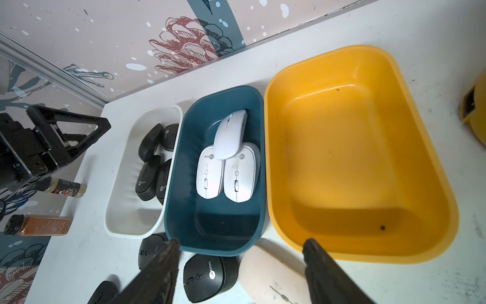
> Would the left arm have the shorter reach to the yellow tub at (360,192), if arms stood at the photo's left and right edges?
no
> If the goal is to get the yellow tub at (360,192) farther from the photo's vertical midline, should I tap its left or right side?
left
